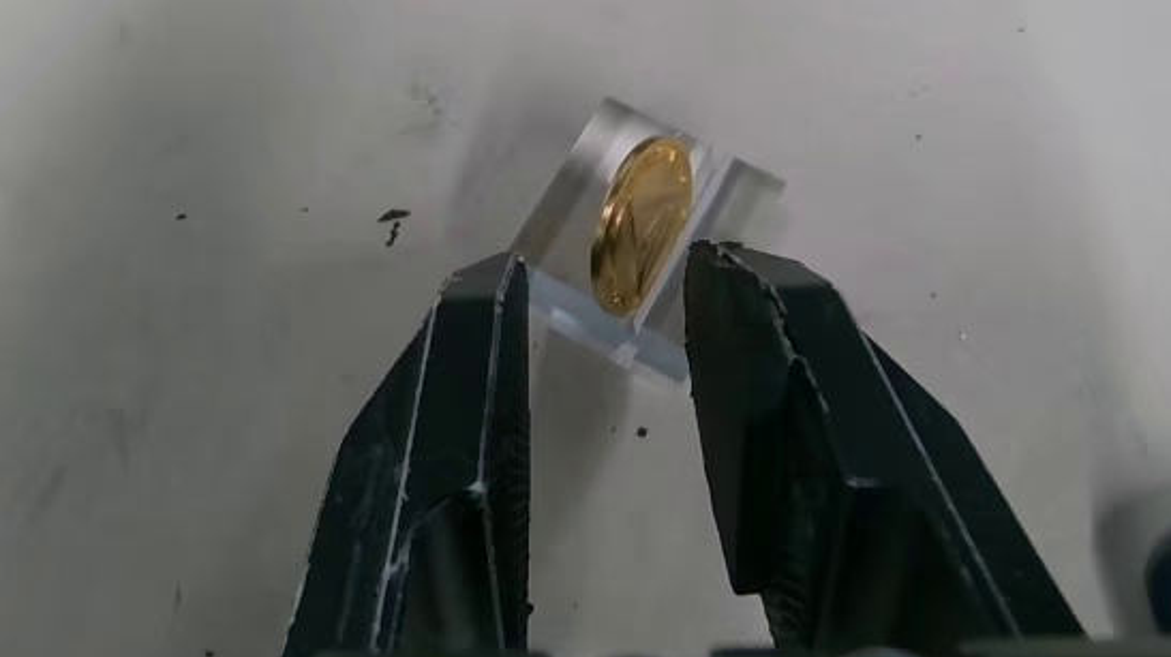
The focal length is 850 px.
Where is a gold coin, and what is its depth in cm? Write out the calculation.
Pixel: (647, 204)
Edges: (598, 301), (678, 142)
Size in pixels = sqrt((678 - 598)**2 + (301 - 142)**2) = 178 px
Real size ~ 2.4 cm
Depth = focal length * real size / size in pixels = 850 * 2.4 / 178 = 11.5 cm
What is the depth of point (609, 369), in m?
0.12
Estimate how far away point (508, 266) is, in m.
0.09
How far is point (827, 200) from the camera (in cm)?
12.7
